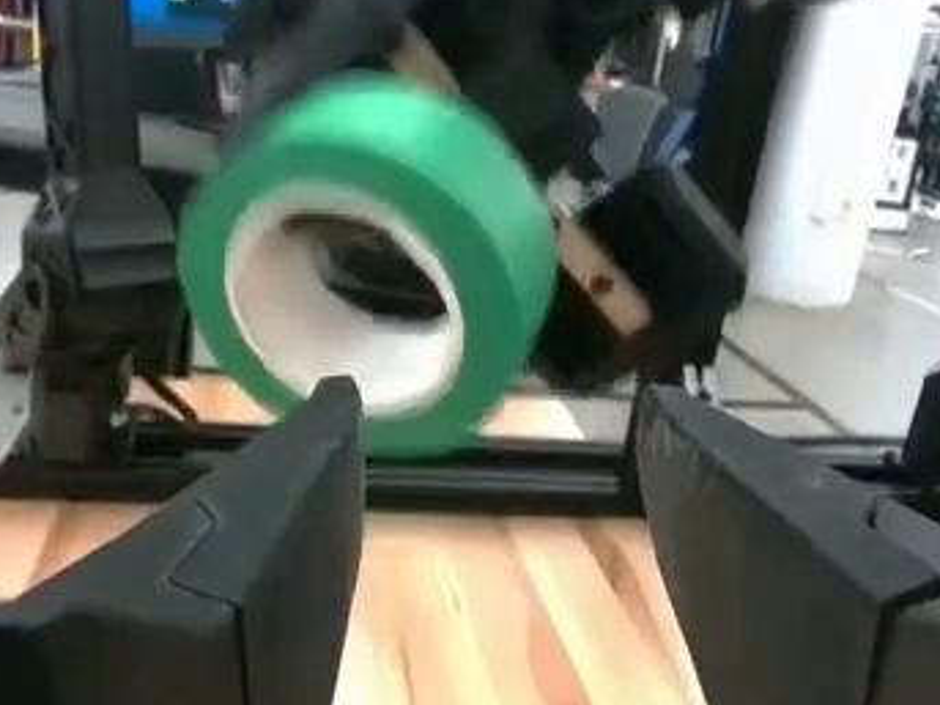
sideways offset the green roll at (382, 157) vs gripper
left: 17 mm

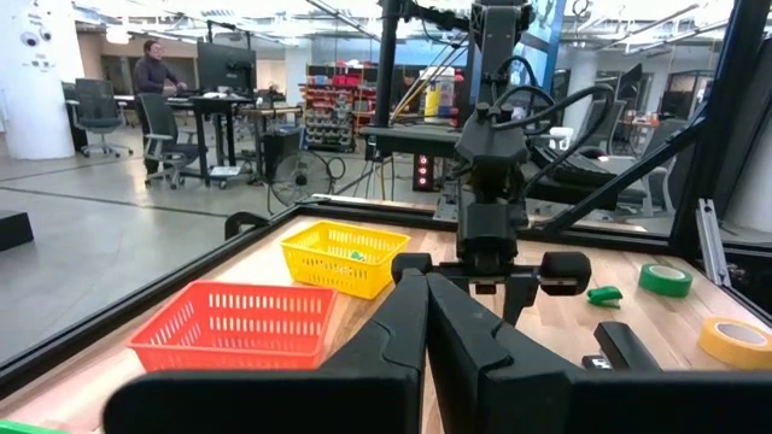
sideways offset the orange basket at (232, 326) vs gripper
left: 180 mm

